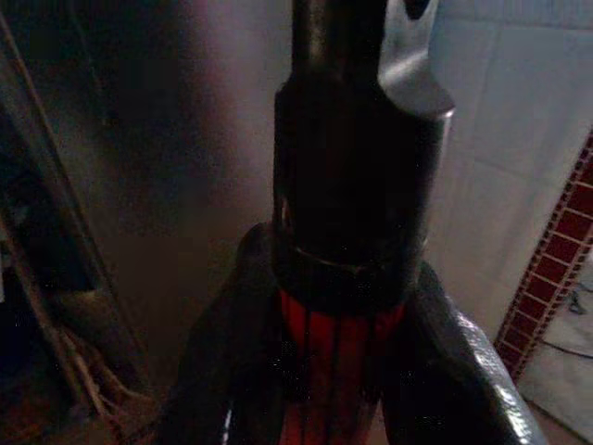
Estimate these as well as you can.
The image puts the surface at column 354, row 348 at a depth of 62 millimeters.
Out of the surface at column 498, row 57 and the handle near column 337, row 370, the one further from the camera is the surface at column 498, row 57.
From the surface at column 529, row 215 to the handle near column 337, row 370 it is 701 millimeters.
